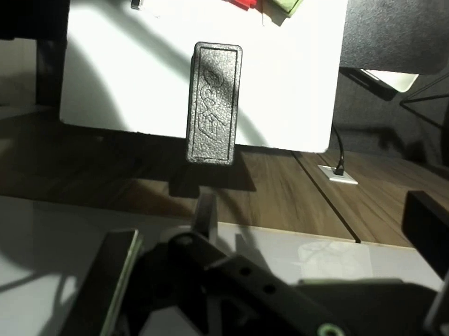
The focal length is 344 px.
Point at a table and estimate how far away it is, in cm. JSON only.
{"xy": [290, 94], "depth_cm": 38.2}
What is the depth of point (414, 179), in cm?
115.6
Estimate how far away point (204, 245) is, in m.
0.110
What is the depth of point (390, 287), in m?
0.095
